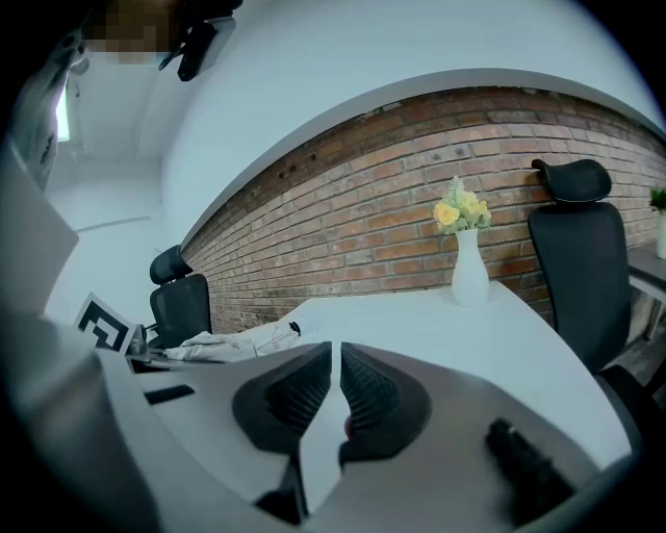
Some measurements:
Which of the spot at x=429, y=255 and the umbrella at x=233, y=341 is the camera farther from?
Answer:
The spot at x=429, y=255
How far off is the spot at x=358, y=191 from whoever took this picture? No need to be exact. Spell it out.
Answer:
Fifty-six centimetres
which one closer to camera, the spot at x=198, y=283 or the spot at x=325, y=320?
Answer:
The spot at x=325, y=320
